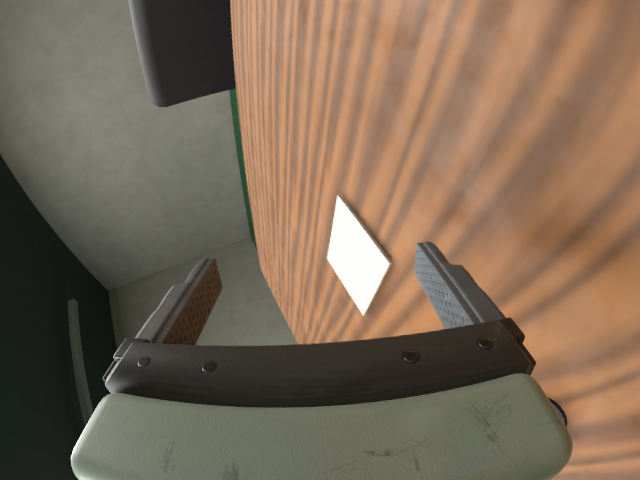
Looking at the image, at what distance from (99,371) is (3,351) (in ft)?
8.788

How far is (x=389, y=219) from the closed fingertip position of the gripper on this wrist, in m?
0.127

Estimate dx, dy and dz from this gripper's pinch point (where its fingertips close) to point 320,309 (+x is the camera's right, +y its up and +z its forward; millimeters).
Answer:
(3, -126, 433)

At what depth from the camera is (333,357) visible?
69 mm

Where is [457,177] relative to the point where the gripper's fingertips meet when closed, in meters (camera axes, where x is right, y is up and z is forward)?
(0.091, 0.055, 0.013)

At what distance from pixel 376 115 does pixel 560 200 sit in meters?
0.157

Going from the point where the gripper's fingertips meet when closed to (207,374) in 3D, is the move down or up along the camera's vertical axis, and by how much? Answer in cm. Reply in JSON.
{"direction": "down", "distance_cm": 1.9}

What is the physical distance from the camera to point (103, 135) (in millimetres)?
3839

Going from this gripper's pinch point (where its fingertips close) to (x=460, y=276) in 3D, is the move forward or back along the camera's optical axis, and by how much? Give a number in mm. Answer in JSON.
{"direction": "back", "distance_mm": 43}

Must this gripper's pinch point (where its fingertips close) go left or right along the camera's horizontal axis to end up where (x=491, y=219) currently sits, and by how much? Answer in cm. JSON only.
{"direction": "right", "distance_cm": 10.7}

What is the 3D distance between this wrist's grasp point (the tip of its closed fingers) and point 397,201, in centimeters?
11.7

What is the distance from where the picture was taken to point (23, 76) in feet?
7.514

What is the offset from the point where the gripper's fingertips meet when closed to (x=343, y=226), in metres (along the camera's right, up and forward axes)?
(0.029, 0.030, 0.184)

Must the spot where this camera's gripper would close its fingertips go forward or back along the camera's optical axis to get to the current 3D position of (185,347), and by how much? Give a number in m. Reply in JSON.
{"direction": "back", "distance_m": 0.089}

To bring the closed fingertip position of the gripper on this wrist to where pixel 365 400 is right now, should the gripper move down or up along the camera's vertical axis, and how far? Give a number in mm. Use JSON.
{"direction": "down", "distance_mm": 20}

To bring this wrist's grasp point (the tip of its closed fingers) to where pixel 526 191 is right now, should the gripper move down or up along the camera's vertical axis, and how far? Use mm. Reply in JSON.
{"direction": "up", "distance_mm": 41}

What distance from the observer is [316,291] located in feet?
1.886

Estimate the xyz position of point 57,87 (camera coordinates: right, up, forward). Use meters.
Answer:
(-3.878, 2.253, 2.792)

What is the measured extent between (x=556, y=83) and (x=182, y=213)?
22.144 feet

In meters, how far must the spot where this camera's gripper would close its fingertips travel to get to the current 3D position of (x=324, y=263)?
0.311
